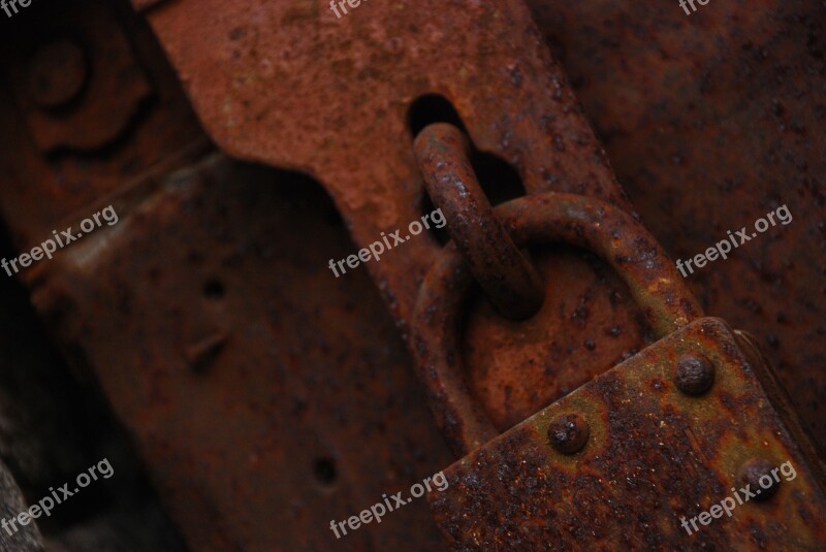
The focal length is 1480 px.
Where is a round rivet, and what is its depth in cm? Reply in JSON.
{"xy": [57, 73], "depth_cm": 29.0}
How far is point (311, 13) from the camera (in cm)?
25.8
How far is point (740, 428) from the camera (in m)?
0.21
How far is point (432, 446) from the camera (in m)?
0.27
